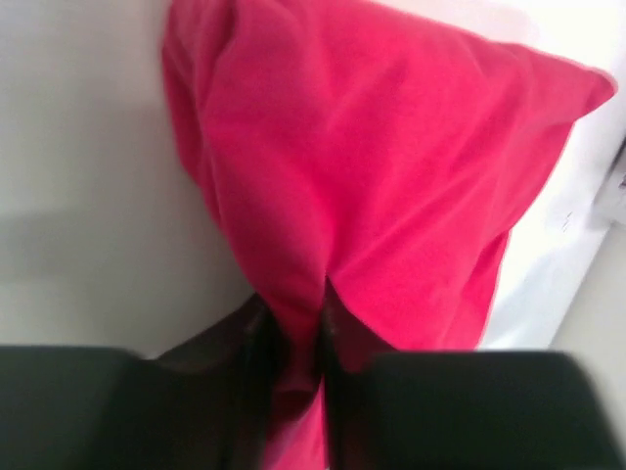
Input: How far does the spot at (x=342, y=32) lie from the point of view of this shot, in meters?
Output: About 0.106m.
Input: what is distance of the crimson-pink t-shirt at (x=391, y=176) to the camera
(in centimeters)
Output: About 13.5cm.
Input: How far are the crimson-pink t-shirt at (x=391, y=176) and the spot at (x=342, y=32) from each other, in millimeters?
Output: About 50mm.
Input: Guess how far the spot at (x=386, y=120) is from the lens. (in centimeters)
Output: About 12.4cm.
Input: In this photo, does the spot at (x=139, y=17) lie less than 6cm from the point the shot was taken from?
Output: No.
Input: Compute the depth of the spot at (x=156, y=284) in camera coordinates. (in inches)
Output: About 4.6in.
